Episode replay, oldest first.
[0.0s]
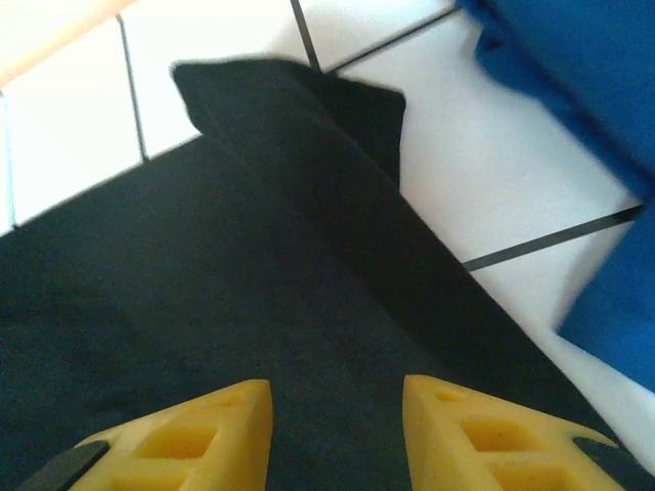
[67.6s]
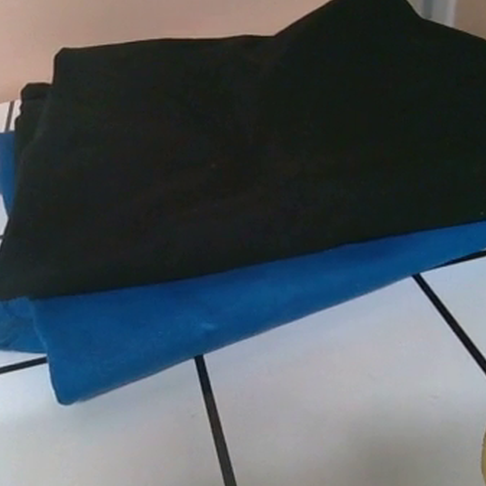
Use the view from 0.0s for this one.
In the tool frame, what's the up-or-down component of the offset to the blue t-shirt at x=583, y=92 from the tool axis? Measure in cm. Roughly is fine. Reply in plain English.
The end-effector-frame vertical offset from the gripper line to the blue t-shirt at x=583, y=92 comes out to 6 centimetres up.
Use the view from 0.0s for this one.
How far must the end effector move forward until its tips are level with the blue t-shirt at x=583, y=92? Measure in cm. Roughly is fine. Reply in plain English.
The along-axis distance from the fingertips to the blue t-shirt at x=583, y=92 works out to 6 centimetres.
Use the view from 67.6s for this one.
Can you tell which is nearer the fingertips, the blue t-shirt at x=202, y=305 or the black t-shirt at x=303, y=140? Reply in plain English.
Between the blue t-shirt at x=202, y=305 and the black t-shirt at x=303, y=140, my fingertips are closest to the blue t-shirt.
